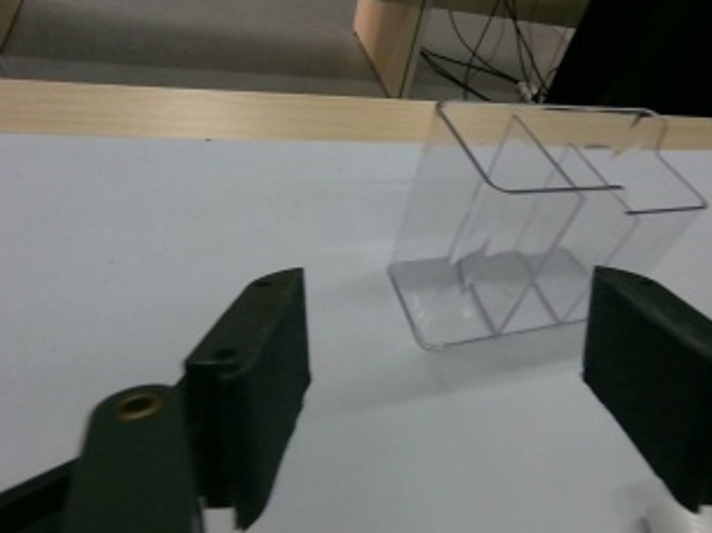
For point column 682, row 12 and point column 623, row 515, how much farther from the camera is the first? In m, please. Format: JSON
Answer:
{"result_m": 0.919}
How far back from the lens is point column 381, row 102? In m, please. Format: JSON
Answer:
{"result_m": 0.451}
Point column 81, row 233 — depth? In m, please. Format: JSON
Answer:
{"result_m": 0.260}
